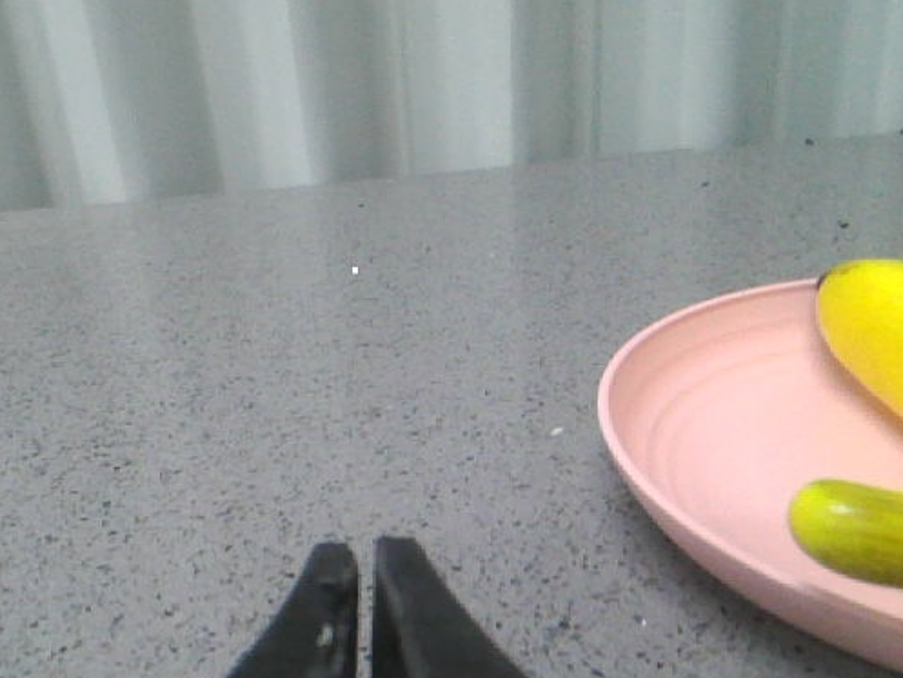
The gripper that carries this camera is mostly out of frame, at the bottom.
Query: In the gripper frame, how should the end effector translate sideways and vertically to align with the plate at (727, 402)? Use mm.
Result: right: 124mm, down: 35mm
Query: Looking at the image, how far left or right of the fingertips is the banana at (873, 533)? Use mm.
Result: right: 89mm
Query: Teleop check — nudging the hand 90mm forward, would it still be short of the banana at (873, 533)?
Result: no
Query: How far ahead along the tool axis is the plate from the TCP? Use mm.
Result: 176mm
